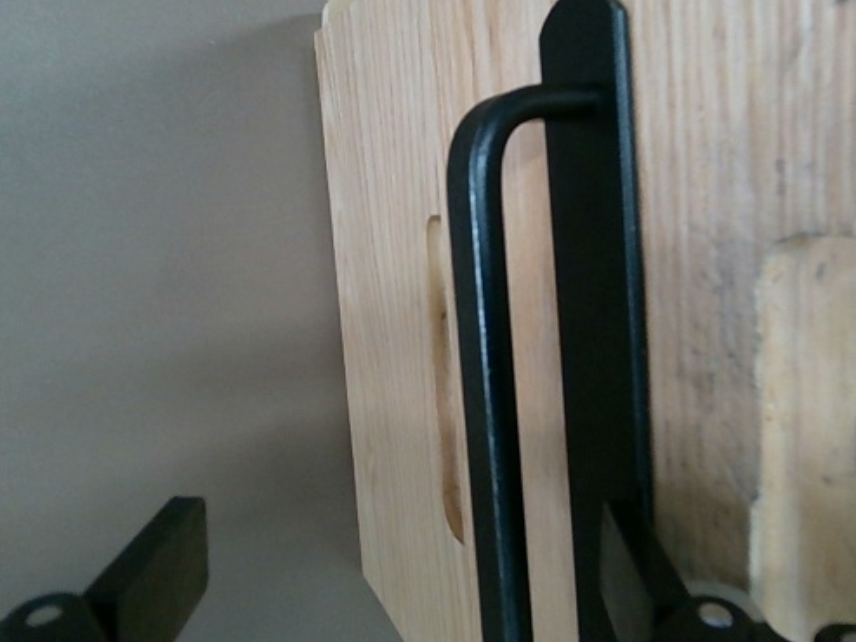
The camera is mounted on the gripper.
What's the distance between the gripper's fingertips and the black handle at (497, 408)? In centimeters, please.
4

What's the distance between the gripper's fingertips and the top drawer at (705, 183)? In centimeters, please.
10

